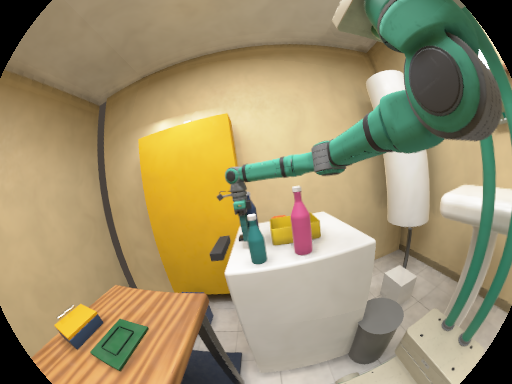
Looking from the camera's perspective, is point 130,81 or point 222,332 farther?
point 130,81

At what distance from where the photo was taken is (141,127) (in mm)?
1422

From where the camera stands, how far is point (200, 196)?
4.116ft

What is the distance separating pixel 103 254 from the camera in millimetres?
1378

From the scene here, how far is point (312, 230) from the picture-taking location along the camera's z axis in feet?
2.24

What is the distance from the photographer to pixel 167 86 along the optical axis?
1383mm

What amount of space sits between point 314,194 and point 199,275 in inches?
50.15

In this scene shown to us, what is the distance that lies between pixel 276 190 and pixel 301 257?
956 millimetres

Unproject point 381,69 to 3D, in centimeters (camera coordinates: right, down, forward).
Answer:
(149.6, -146.0, 122.9)

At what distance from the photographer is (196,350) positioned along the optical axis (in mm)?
788

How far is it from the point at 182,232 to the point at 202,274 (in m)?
0.42

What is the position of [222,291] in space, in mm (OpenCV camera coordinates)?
(-305, 905, 1331)

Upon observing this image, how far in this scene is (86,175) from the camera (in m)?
1.29

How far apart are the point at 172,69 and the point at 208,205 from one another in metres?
1.57

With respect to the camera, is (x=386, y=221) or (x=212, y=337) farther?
(x=386, y=221)

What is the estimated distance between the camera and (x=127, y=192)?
1.48 meters

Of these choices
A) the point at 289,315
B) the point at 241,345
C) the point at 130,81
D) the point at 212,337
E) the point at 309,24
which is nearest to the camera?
the point at 212,337

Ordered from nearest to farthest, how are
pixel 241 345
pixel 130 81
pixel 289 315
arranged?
pixel 289 315 < pixel 241 345 < pixel 130 81

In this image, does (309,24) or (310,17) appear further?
(309,24)

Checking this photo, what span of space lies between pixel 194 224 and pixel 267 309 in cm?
92.5

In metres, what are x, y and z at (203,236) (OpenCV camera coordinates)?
(-0.423, 0.358, 1.283)

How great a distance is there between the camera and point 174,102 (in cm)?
140.3

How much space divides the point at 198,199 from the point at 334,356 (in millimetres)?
1482
